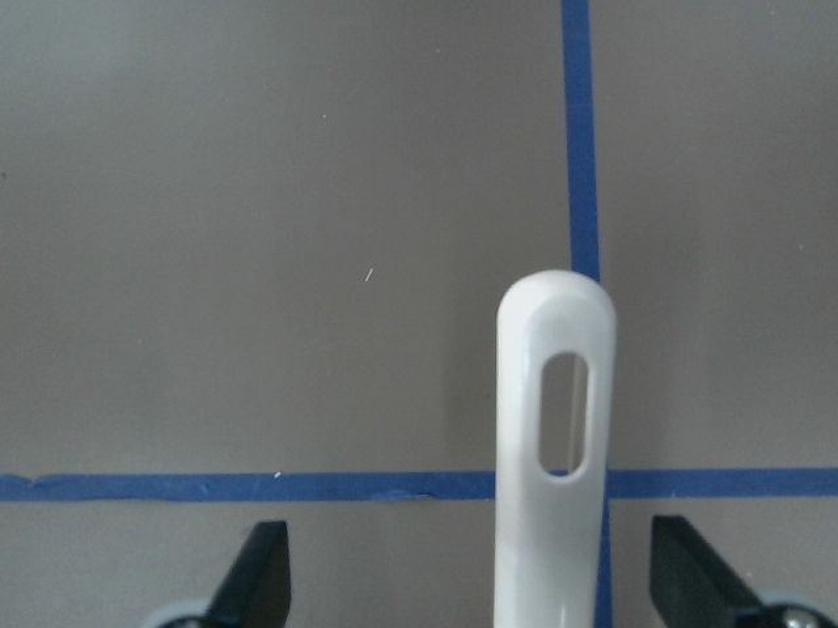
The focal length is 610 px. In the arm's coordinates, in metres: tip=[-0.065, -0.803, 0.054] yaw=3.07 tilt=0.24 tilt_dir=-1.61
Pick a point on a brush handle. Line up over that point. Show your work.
Brush handle: pixel (558, 418)
Spot straight below the gripper: (459, 502)
Error right in the picture ≈ 0.035 m
Error up in the picture ≈ 0.029 m
Picture right, in the arm's axes = (cos(yaw), sin(yaw)) = (cos(3.07), sin(3.07)) = (-0.997, 0.072)
Picture up, in the arm's axes = (-sin(yaw), cos(yaw)) = (-0.072, -0.997)
Move = error right × picture right + error up × picture up = 0.035 × (-0.997, 0.072) + 0.029 × (-0.072, -0.997) = (-0.037, -0.026) m
Goal = tip + move = (-0.065, -0.803) + (-0.037, -0.026) = (-0.102, -0.829) m
Length of the move = √((-0.037)² + (-0.026)²) = 0.045 m
Lined up to begin with (within 0.02 m)? 0.045 ≥ 0.02, so no
